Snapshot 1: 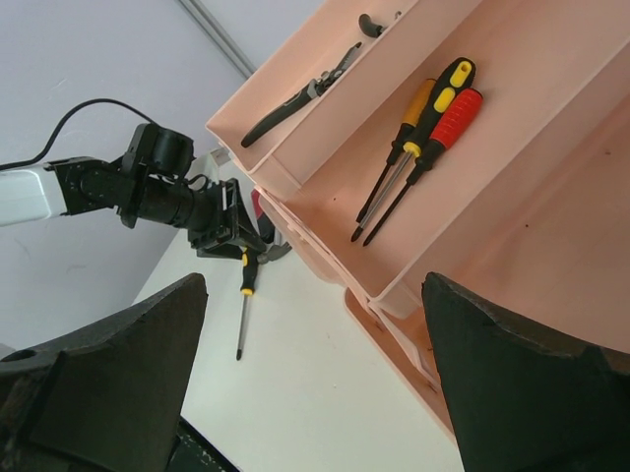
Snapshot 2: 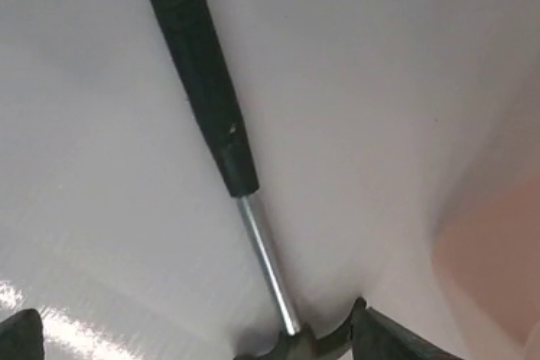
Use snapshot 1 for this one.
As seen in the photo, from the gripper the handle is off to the right.
